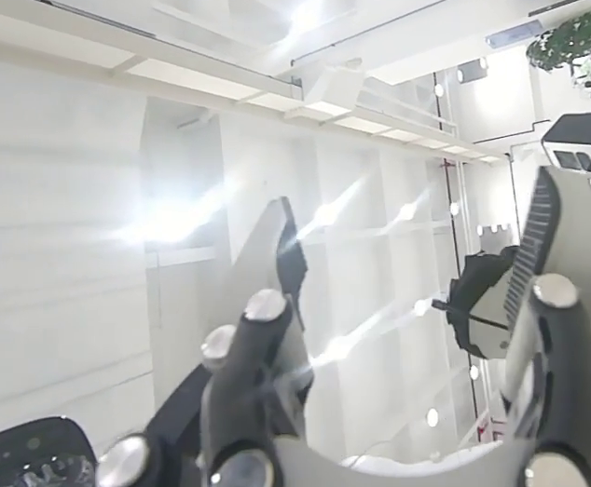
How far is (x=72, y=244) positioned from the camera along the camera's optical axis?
486.2 cm

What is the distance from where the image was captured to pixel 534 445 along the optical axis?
60mm

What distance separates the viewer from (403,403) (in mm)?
6019

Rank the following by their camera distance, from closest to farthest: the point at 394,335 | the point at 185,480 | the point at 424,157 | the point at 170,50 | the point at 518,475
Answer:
the point at 518,475, the point at 185,480, the point at 170,50, the point at 394,335, the point at 424,157

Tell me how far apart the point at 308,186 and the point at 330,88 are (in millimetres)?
1479

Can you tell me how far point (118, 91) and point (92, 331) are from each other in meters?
2.48

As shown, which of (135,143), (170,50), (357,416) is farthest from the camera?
(357,416)

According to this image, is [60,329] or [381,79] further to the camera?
[381,79]

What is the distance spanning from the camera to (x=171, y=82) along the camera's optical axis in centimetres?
486.8

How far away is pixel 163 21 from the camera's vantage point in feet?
15.19

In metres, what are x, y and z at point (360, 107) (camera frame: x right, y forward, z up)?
(1.018, 6.144, 2.092)

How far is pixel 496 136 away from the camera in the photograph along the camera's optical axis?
21.774 ft

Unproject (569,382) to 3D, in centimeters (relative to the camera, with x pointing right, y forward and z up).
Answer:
(4.6, 6.4, -2.4)

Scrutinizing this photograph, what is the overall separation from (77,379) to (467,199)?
6032mm

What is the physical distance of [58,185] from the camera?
4.78 m

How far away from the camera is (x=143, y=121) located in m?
5.26

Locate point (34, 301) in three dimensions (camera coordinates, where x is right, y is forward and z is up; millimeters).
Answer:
(-2266, 4730, -468)

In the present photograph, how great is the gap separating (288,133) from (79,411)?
12.875ft

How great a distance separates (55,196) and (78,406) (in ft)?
6.71

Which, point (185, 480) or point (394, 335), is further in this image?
point (394, 335)

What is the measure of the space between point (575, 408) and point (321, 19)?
22.646ft

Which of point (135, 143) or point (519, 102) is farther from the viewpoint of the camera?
point (519, 102)

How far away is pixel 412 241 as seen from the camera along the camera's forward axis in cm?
675.7
